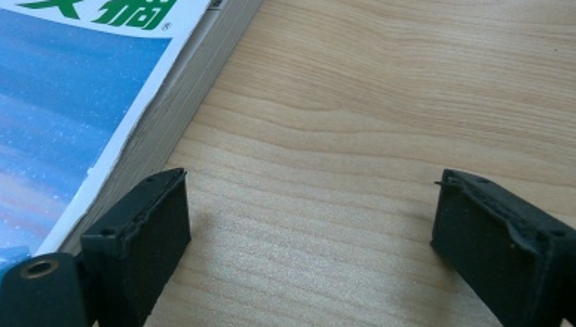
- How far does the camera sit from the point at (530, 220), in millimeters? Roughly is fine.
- Approx. 62 millimeters
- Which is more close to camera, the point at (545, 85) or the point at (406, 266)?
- The point at (406, 266)
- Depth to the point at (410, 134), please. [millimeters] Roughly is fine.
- Approx. 121 millimeters
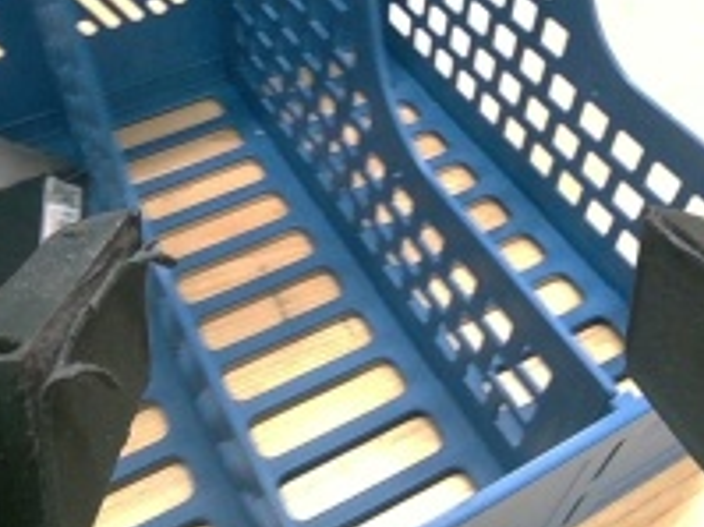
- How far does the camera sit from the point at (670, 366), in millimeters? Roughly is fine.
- Approx. 94 millimeters
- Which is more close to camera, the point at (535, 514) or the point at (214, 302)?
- The point at (535, 514)
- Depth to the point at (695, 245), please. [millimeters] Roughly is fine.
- Approx. 91 millimeters
